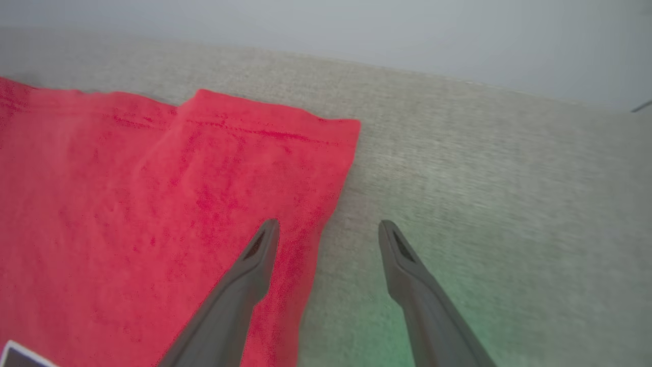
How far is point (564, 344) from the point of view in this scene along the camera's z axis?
0.094 metres

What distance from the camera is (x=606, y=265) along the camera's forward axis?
0.328ft

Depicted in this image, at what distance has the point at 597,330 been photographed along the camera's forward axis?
93mm

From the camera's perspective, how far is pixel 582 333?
0.094 m

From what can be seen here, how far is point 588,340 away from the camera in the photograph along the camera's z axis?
92mm

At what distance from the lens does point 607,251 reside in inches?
4.02
